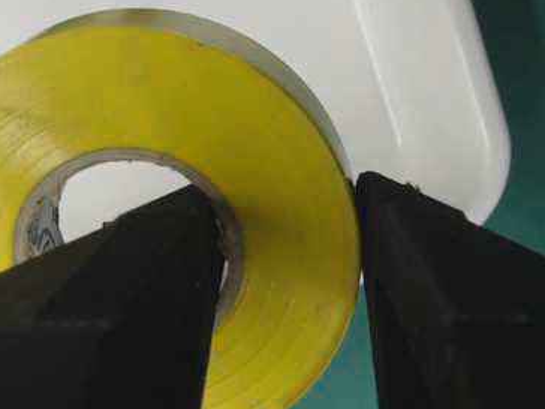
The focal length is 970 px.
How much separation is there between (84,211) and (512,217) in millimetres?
156

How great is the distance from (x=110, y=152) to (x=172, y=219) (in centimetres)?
2.1

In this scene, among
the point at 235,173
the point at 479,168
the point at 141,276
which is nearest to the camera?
the point at 141,276

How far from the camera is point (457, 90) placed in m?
0.31

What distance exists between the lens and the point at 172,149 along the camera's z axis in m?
0.14

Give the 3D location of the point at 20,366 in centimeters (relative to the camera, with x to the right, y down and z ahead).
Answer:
(-2.1, 1.4, 8.4)

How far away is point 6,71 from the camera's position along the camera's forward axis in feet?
0.46

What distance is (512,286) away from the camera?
0.10m

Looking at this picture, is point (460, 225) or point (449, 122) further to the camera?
point (449, 122)

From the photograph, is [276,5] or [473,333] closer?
[473,333]

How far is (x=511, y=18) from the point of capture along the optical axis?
1.118 feet

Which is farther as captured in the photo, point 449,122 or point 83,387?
point 449,122

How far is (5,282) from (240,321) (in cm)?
5.4

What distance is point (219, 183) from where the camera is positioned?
0.14m

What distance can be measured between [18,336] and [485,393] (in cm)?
4.2

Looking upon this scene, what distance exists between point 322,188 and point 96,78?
1.44 inches

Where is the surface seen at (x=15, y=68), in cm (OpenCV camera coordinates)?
(-3.7, -2.0, 14.1)

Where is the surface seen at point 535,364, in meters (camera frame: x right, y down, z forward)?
(0.022, 0.014, 0.082)

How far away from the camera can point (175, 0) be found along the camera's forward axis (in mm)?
319

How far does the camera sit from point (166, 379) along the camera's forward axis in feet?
0.40

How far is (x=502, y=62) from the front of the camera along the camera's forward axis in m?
0.34

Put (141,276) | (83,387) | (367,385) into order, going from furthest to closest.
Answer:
(367,385) > (141,276) > (83,387)

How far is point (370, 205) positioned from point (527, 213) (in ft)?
0.77
